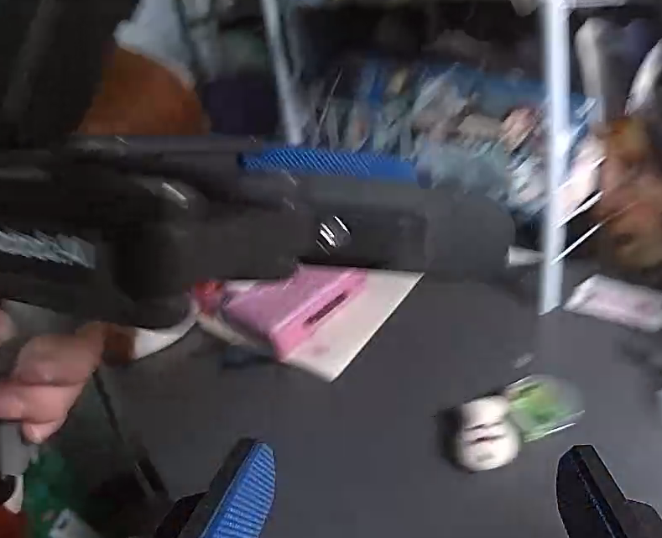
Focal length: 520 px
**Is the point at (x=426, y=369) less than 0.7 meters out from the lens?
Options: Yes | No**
Yes

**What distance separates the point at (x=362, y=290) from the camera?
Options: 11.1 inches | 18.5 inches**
18.5 inches

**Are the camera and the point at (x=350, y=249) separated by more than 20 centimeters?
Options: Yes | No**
No

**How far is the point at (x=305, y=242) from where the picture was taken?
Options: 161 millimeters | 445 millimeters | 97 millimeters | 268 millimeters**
97 millimeters

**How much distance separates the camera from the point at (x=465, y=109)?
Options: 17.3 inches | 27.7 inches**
17.3 inches

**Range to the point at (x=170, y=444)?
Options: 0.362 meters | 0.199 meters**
0.362 meters

